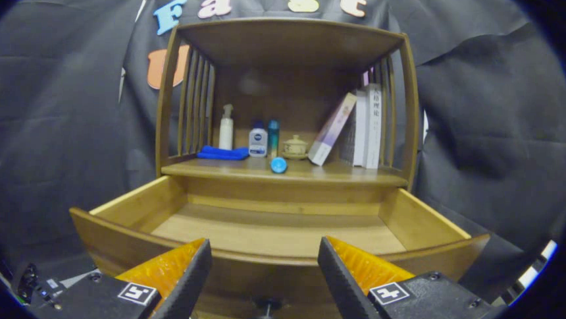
Estimate, in the real 3D scene, the distance from the surface at (255, 125) to the surface at (417, 279).
Answer:
66.3 cm
Give the depth of the surface at (280, 234) relative to the camera.
Answer:
38.1 cm
Is the surface at (417, 279) out past 5.1 cm from the camera? Reply YES or NO.
Answer:
YES
So how far away from us is the surface at (403, 223) in this picture?
Answer:
34.6 cm
Work out how far the surface at (131, 145) is from the camera's viewpoint.
Answer:
98.3 cm
How far does the surface at (255, 125) lie from the point of view of this shot?
Answer:
68.2 cm
From the camera, how far is the surface at (353, 22)?
Answer:
97.8 cm
Give an estimate of the distance between the surface at (347, 114) and the surface at (280, 234).
Answer:
39.2 cm
